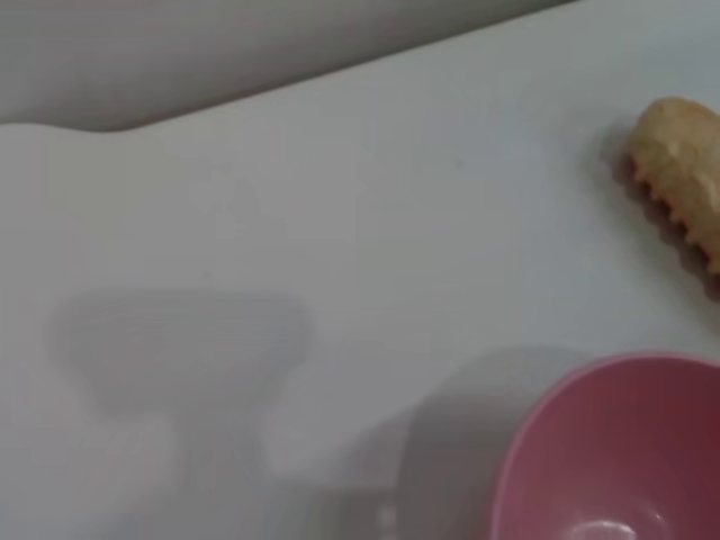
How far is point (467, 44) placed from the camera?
406 millimetres

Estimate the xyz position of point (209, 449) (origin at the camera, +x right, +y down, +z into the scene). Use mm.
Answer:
(-56, 70, 271)

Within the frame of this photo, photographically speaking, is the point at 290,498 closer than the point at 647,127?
Yes

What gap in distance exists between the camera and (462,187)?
1.162 ft

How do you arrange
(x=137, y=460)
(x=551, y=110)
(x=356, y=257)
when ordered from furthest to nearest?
(x=551, y=110)
(x=356, y=257)
(x=137, y=460)

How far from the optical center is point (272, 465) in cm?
27.2

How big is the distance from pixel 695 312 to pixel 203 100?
280 mm

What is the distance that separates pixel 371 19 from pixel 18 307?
24.4 centimetres

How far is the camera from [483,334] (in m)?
0.315

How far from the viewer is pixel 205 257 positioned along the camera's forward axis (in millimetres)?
312

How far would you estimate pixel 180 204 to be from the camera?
323 mm

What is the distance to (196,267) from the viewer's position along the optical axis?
308mm

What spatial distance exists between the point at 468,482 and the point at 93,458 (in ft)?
0.483

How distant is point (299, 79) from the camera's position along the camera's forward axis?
1.338 ft

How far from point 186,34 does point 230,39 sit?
25 millimetres

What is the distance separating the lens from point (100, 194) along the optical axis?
0.319 m

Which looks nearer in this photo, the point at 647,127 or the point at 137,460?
the point at 137,460

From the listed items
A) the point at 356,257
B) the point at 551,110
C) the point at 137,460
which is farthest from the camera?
the point at 551,110

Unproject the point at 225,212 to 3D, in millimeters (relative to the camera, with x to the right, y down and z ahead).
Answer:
(-60, -29, 325)

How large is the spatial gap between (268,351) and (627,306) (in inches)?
6.88

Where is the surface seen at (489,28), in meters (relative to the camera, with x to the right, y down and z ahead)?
(0.083, -0.147, 0.416)

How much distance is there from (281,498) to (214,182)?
5.97 inches

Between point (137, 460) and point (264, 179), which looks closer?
point (137, 460)
